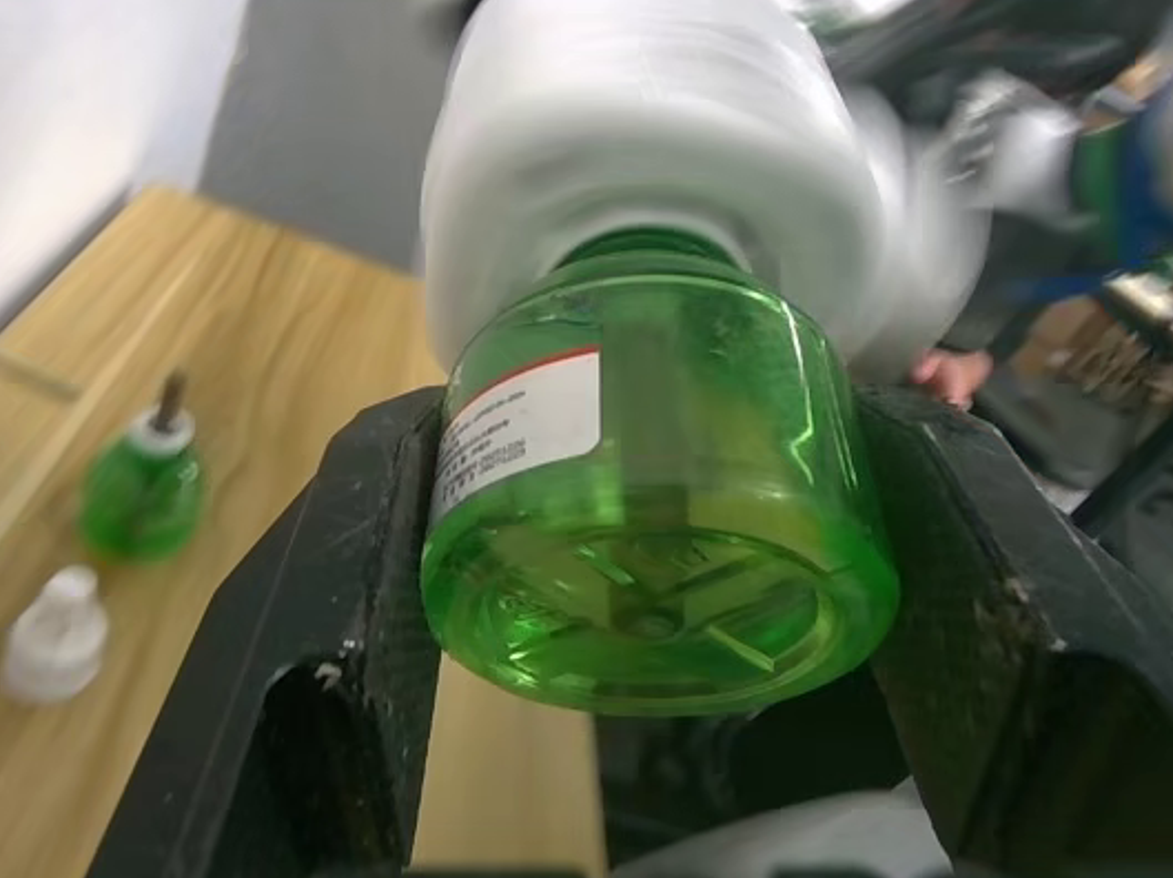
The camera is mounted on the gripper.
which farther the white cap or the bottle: white cap
